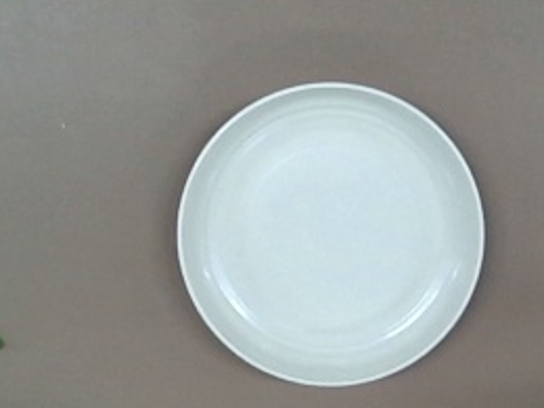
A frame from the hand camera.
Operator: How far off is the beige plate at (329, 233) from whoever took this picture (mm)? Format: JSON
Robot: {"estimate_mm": 544}
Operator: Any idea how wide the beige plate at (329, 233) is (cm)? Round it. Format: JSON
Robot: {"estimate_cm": 20}
